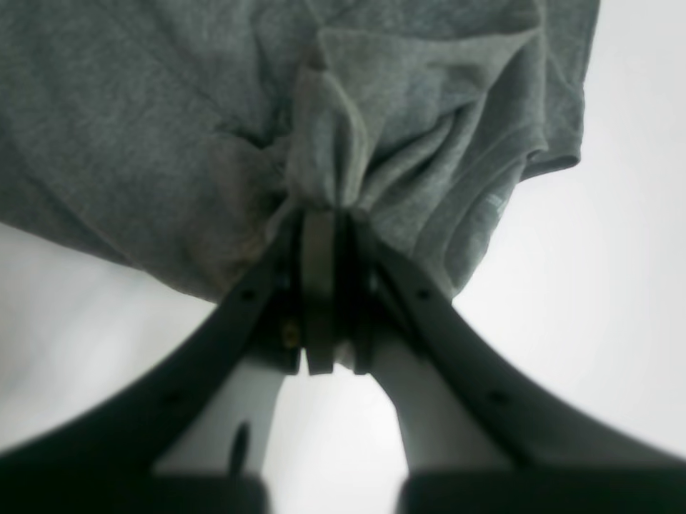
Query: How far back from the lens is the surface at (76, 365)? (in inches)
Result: 7.3
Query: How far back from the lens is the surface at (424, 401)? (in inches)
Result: 2.9
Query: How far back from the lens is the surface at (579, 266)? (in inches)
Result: 11.1
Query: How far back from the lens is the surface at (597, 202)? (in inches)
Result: 11.4
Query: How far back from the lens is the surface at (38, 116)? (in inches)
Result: 5.6
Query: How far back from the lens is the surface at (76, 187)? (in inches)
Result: 5.7
